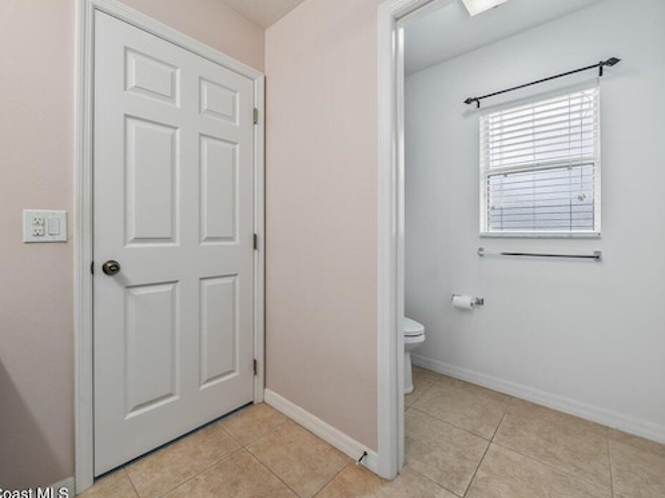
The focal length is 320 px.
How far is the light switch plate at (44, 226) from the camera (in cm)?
124.2
